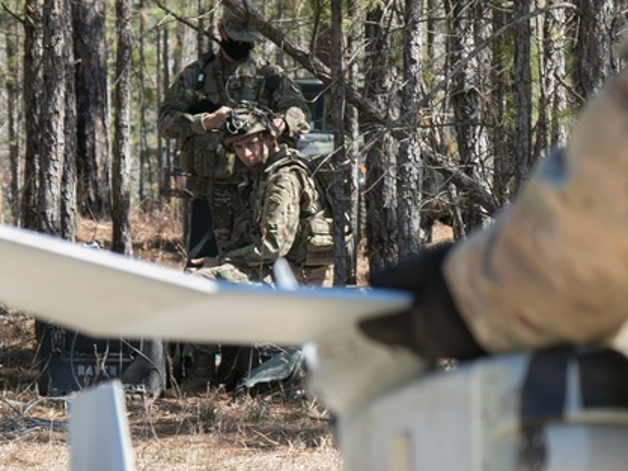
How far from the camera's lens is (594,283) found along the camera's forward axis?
3302 millimetres

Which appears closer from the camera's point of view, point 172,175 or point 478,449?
point 478,449

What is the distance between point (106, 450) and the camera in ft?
16.0

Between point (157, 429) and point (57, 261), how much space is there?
14.7 meters

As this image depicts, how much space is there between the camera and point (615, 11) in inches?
675

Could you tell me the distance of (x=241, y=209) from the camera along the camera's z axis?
22.0 meters

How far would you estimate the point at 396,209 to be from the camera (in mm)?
19158

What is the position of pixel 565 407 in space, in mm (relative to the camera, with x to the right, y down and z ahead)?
(249, 170, 3368)

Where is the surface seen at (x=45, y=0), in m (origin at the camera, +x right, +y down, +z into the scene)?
(-1.89, -1.66, 24.01)

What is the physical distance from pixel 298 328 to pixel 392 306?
0.27 metres

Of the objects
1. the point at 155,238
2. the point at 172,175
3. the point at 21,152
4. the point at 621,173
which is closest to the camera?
the point at 621,173

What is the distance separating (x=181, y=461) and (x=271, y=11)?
14251 millimetres

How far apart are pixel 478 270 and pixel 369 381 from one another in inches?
20.5

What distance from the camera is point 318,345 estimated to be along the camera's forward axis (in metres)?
4.09

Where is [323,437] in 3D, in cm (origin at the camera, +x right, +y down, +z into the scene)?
(5, 106, 1782)

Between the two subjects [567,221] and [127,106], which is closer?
[567,221]

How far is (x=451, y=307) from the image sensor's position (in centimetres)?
363

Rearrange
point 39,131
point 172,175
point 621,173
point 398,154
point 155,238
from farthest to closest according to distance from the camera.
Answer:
1. point 155,238
2. point 172,175
3. point 39,131
4. point 398,154
5. point 621,173

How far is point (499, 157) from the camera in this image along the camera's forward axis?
938 inches

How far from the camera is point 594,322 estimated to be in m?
3.39

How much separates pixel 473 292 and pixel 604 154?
1.20 feet

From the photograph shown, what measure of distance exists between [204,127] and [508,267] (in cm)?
1800

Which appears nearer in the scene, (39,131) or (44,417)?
(44,417)
